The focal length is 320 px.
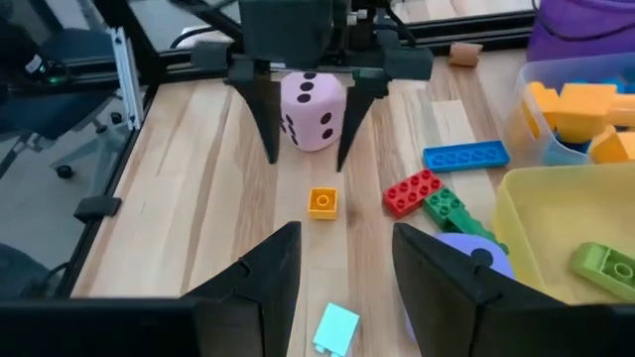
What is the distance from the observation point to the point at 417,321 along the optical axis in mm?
86

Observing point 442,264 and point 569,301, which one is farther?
point 569,301

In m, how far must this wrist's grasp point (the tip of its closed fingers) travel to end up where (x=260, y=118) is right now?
0.181

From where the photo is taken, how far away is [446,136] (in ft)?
1.419

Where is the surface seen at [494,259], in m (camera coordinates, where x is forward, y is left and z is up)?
(0.257, -0.141, -0.063)

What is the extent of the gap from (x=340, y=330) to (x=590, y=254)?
0.818ft

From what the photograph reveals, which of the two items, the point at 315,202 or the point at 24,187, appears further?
the point at 24,187

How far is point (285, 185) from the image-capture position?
1.370 ft

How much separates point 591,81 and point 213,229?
19.63 inches

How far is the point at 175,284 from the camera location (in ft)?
1.178

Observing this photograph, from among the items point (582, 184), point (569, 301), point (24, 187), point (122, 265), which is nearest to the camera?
point (569, 301)

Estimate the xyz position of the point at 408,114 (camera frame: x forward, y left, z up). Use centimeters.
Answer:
(46.3, -12.8, 9.4)

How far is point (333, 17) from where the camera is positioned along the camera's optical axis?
19.6 cm

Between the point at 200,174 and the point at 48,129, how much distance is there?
0.984m

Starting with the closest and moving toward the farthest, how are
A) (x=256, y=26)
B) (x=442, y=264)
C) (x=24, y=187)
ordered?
(x=442, y=264) < (x=256, y=26) < (x=24, y=187)

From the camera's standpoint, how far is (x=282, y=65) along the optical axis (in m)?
0.243

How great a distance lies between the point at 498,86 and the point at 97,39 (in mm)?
1433

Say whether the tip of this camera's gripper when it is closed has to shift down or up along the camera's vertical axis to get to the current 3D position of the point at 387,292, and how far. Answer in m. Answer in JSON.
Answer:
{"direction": "down", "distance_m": 0.095}

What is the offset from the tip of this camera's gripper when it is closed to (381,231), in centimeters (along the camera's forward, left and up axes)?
(25.7, -6.0, -4.0)

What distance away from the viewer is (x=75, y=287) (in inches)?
14.58

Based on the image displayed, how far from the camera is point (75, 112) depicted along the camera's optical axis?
113.8 centimetres

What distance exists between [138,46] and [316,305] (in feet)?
1.593

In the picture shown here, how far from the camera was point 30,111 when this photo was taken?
42.33 inches

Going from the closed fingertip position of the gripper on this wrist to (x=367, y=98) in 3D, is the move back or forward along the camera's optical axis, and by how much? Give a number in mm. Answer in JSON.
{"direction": "forward", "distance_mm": 125}

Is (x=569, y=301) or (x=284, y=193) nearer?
(x=569, y=301)

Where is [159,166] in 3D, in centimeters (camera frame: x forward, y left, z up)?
(46.2, 22.9, 2.0)

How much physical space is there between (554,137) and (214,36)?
58.3 centimetres
